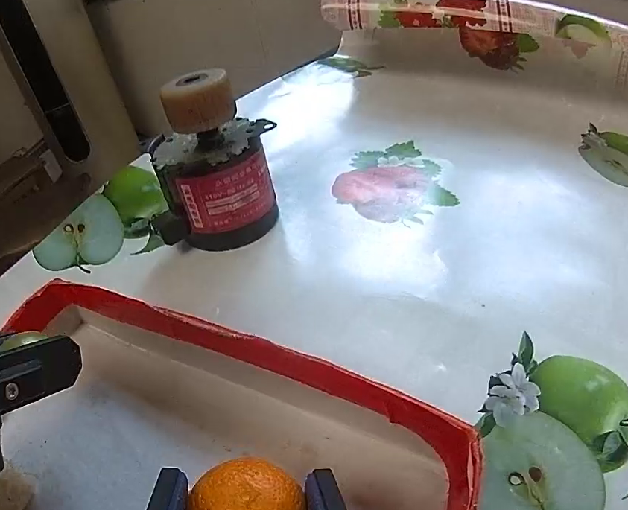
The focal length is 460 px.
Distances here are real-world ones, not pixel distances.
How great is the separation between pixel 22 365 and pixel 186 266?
4.96 inches

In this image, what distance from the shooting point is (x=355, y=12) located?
0.359m

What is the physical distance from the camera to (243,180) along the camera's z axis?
8.96 inches

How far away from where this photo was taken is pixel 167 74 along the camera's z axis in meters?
1.709

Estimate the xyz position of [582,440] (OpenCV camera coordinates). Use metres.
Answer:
(0.104, 0.061, 0.141)

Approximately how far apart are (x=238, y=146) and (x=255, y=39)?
1396 millimetres

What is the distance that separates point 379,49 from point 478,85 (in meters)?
0.104

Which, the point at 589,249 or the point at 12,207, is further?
the point at 12,207

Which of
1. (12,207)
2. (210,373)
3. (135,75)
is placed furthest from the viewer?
(135,75)

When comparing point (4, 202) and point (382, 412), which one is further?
point (4, 202)

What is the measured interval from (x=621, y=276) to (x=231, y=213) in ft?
0.676

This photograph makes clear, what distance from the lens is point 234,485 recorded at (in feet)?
0.341

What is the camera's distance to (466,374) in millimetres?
170

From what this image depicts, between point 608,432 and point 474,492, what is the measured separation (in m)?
0.080

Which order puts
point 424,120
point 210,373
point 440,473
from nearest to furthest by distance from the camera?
1. point 440,473
2. point 210,373
3. point 424,120

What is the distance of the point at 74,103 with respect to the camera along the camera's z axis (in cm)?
154.3

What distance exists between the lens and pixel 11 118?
162.6 centimetres

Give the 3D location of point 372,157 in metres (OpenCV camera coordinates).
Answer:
(0.040, -0.066, 0.302)

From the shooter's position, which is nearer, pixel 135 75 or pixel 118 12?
pixel 118 12

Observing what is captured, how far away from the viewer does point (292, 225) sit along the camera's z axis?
25.5 cm

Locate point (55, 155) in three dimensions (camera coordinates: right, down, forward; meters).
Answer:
(-1.038, -0.468, 1.673)

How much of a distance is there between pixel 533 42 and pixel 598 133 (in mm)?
111

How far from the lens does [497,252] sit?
220 millimetres
